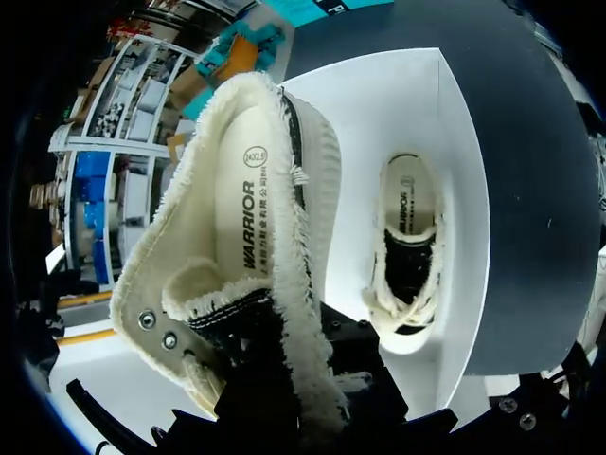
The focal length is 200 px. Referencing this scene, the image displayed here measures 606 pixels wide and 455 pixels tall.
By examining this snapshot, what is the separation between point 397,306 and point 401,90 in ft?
0.807

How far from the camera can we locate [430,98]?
171 millimetres

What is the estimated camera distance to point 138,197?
4.060ft

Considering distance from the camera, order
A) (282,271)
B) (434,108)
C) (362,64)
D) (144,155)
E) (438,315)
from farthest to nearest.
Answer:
(144,155)
(438,315)
(434,108)
(362,64)
(282,271)

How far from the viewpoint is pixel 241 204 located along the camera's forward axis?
0.105m

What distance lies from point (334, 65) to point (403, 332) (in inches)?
11.65

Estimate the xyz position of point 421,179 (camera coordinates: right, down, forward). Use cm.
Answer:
(13.5, -6.4, 20.6)

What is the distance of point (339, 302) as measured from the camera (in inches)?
11.73

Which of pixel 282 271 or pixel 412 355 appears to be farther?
pixel 412 355

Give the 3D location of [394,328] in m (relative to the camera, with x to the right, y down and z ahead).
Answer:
(0.095, 0.105, 0.190)

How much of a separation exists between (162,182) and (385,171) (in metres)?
2.371

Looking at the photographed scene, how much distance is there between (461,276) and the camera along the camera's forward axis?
21.0 centimetres

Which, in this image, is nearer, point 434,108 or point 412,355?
point 434,108

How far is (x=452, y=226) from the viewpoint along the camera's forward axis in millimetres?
213

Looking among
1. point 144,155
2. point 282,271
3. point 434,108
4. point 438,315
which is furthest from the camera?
point 144,155

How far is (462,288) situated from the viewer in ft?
0.684

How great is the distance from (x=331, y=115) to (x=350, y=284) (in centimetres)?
24.8

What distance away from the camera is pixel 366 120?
25.7 cm

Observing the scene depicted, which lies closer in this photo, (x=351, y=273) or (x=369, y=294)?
(x=369, y=294)

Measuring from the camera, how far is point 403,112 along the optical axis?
8.62 inches

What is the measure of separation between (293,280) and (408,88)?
0.240 m

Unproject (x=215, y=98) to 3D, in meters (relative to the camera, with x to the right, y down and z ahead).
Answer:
(-0.048, -0.069, 0.077)
